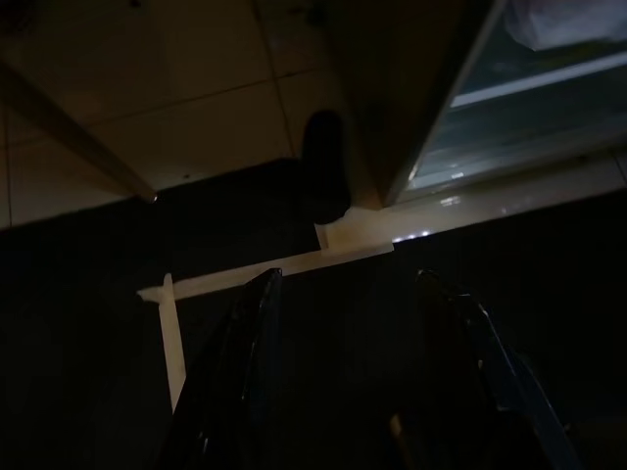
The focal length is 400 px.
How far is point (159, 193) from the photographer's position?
32.76 inches

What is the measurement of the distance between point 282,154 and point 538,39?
49.6 cm

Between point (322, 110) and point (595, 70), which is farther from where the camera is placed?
point (322, 110)

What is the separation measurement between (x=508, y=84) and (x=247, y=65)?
60.2 cm

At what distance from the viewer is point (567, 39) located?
48.0 centimetres

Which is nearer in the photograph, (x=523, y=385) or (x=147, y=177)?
(x=523, y=385)

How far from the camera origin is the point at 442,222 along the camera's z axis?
781 mm

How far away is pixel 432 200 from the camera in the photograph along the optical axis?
79.1 cm

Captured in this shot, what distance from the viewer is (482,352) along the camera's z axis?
7.5 cm

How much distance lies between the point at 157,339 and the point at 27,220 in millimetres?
389

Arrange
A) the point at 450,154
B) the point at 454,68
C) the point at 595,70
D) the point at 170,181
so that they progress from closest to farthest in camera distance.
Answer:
1. the point at 454,68
2. the point at 595,70
3. the point at 450,154
4. the point at 170,181

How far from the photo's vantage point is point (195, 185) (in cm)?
83.1

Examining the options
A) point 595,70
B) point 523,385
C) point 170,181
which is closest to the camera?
point 523,385

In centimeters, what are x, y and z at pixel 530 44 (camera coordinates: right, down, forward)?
(26.1, -23.1, 48.6)

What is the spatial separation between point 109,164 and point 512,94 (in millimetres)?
646

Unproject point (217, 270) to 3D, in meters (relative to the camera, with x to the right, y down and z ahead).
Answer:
(-0.192, 0.073, 0.785)

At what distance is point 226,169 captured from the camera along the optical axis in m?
0.836

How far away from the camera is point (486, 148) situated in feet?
2.270

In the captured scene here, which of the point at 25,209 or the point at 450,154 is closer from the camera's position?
the point at 450,154

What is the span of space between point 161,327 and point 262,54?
2.048 ft

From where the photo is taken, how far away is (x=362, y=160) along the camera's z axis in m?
0.819

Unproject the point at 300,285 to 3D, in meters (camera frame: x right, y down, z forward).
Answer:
(-0.031, 0.100, 0.768)

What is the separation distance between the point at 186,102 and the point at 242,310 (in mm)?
895
